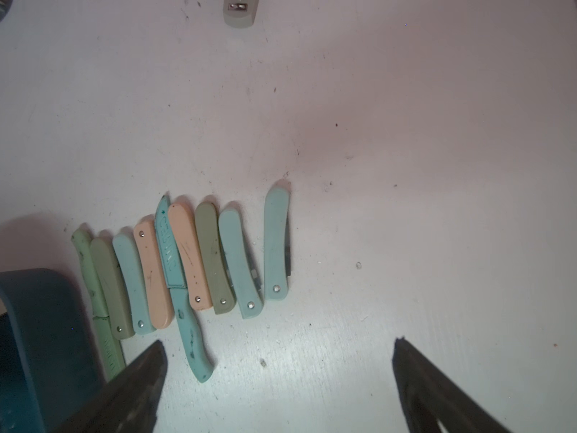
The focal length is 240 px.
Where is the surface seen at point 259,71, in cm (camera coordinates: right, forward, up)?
(-2.8, 23.7, 13.2)

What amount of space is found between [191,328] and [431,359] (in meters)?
0.219

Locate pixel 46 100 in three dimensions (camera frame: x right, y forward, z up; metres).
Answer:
(-0.269, 0.265, 0.120)

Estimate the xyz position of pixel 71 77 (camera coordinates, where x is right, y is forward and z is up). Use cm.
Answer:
(-23.8, 26.2, 14.2)

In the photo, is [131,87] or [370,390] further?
[131,87]

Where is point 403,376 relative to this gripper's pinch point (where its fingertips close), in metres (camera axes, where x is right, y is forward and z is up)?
(0.042, -0.007, -0.003)

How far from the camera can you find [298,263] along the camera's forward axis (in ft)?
0.743

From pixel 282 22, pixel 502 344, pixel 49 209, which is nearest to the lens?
pixel 502 344

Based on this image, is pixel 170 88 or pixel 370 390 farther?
pixel 170 88

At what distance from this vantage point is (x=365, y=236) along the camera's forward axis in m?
0.220

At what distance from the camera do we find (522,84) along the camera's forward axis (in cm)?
20.7

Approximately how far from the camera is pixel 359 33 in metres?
0.227

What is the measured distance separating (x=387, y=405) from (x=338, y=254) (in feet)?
0.435

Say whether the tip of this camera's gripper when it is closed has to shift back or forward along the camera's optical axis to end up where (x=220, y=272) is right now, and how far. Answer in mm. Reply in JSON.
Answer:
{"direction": "forward", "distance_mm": 132}

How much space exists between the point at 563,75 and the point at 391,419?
30.7cm

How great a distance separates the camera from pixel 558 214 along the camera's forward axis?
20.1 cm

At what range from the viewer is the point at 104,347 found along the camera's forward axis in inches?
9.56

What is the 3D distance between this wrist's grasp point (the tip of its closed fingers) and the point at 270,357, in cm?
15.5

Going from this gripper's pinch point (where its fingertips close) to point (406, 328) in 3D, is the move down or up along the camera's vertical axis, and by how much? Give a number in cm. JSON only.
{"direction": "down", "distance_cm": 4.2}

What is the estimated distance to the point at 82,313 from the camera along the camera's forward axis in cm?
24.7

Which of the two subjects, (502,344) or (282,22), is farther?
(282,22)

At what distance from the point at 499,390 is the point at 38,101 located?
527 millimetres

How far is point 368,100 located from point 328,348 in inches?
8.42

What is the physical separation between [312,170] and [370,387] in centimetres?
19.0

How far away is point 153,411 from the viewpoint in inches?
3.31

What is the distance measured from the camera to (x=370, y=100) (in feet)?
0.728

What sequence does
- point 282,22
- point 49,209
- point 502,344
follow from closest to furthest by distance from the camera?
point 502,344 → point 282,22 → point 49,209
